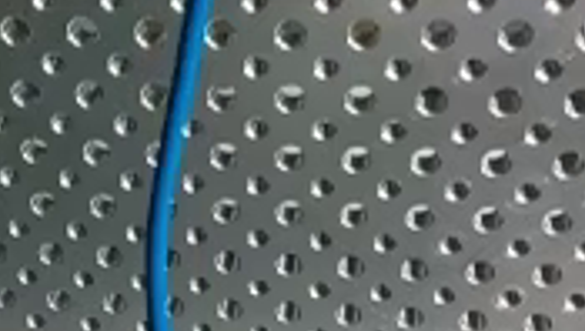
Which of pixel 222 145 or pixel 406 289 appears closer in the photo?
pixel 222 145

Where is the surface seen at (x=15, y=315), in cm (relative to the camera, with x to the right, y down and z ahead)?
(-9.7, 5.2, 34.2)

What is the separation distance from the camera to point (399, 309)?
0.33 m

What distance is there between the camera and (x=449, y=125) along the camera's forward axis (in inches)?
11.70

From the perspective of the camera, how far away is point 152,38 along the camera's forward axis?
11.41 inches

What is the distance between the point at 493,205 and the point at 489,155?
0.02 meters

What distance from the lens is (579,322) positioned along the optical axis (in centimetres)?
33.1

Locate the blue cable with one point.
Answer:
(182, 122)

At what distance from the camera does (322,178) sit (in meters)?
0.31

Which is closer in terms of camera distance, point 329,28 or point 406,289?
point 329,28

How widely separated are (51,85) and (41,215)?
4.8 cm

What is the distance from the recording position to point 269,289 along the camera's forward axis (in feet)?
1.08

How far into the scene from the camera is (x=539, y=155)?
0.30 meters

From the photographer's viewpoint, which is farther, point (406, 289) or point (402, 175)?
point (406, 289)

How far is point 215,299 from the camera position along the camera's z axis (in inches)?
13.12

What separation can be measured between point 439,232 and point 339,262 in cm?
3.3

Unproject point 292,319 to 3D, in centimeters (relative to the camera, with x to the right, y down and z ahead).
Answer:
(0.0, 5.2, 33.7)

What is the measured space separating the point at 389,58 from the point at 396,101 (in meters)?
0.01
